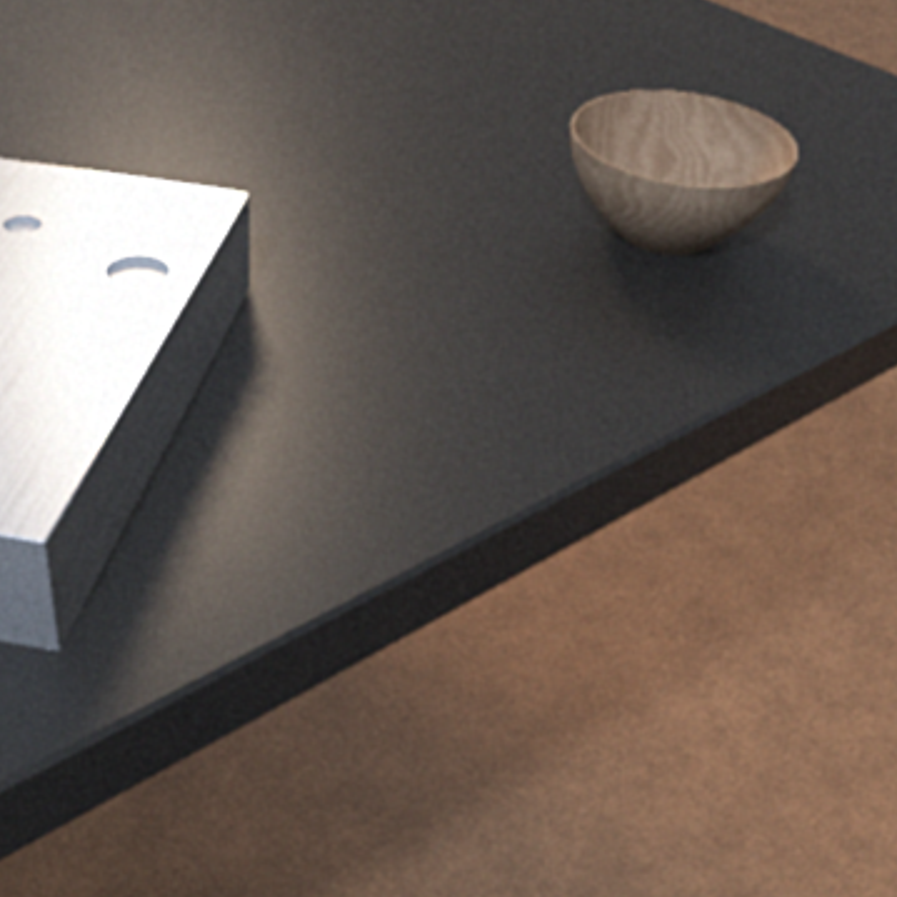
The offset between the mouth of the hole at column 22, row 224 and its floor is 0.3 centimeters.
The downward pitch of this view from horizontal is 36 degrees.
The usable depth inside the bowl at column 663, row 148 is 4.3 centimeters.
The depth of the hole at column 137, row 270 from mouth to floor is 0.5 centimeters.
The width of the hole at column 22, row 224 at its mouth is 1.5 centimeters.
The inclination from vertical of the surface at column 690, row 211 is 19 degrees.
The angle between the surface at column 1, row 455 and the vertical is 90 degrees.
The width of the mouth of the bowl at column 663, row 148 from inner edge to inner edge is 9.3 centimeters.
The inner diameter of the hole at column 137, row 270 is 2.3 centimeters.
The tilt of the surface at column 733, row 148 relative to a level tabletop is 65 degrees.
